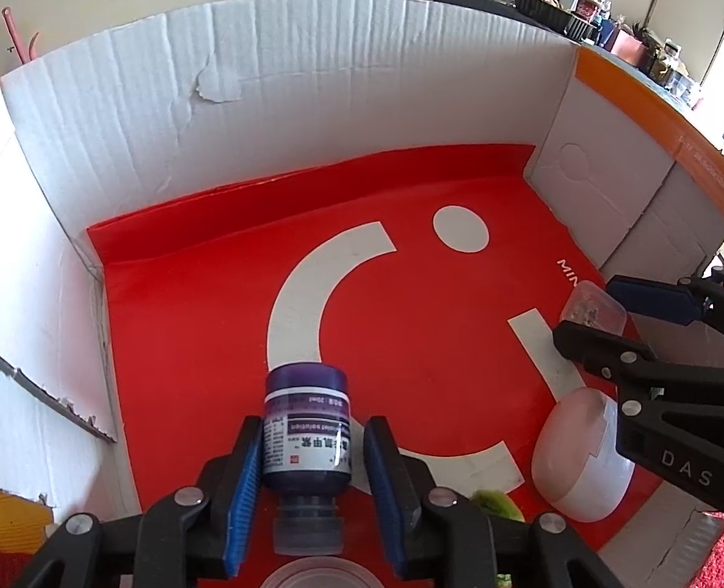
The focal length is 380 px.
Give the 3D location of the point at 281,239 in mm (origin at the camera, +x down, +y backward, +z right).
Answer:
(-26, -174, -38)

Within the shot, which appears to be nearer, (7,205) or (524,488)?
(7,205)

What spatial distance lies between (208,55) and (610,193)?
0.707 feet

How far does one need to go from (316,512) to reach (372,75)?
168 mm

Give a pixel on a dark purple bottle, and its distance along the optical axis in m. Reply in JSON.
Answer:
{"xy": [308, 446], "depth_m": 0.099}

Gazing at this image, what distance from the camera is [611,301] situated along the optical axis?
6.46 inches

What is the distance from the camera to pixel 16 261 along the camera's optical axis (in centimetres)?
7.6

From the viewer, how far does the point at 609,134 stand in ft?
0.554

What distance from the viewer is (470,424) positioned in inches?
5.39

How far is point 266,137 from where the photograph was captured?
0.148 m

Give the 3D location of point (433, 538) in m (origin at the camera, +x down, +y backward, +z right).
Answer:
(0.050, -0.065, 0.016)

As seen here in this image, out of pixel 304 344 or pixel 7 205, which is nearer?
pixel 7 205

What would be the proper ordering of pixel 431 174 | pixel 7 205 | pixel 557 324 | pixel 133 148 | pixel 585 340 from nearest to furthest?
pixel 7 205 < pixel 133 148 < pixel 585 340 < pixel 557 324 < pixel 431 174

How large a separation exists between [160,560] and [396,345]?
119 mm

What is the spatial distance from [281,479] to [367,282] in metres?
0.097

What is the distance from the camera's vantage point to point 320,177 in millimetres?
173

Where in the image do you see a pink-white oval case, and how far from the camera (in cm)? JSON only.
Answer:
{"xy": [583, 458], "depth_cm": 10.7}

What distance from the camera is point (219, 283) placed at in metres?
0.156

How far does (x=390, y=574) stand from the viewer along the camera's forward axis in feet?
0.322
